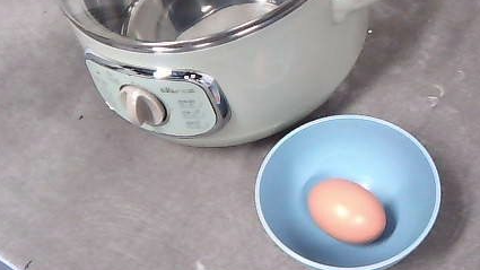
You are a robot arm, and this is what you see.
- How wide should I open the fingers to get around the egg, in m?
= 0.041
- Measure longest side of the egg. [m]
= 0.058
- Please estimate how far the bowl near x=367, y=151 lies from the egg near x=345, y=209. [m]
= 0.054
